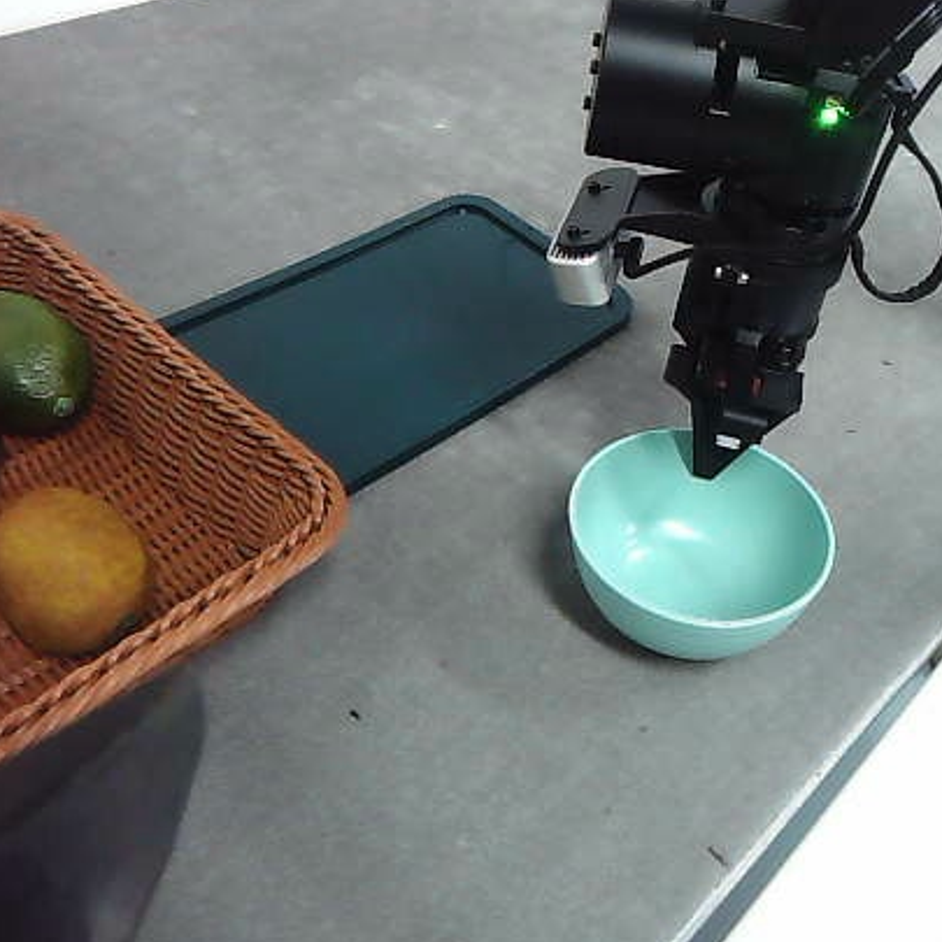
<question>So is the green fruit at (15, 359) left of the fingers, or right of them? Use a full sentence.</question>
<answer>Compared with the jaws, the green fruit at (15, 359) is off to the left.</answer>
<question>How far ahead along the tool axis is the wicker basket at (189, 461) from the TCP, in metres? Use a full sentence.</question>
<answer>The axial distance from the jaws to the wicker basket at (189, 461) is 0.347 m.</answer>
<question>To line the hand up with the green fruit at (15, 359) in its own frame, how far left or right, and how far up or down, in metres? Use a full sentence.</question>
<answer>To line the gripper up with the green fruit at (15, 359) in its own frame, it should move 0.265 m left and 0.065 m down.</answer>
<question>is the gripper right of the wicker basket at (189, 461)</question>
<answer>Yes.</answer>
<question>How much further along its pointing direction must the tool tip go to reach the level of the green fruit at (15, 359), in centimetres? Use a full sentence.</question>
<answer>Moving straight along its axis, the tool tip reaches the level of the green fruit at (15, 359) after 35.7 cm.</answer>
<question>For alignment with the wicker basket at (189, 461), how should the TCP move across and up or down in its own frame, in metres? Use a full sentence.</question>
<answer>The sideways and vertical offset from the gripper's axis to the wicker basket at (189, 461) is 0.189 m left and 0.111 m down.</answer>
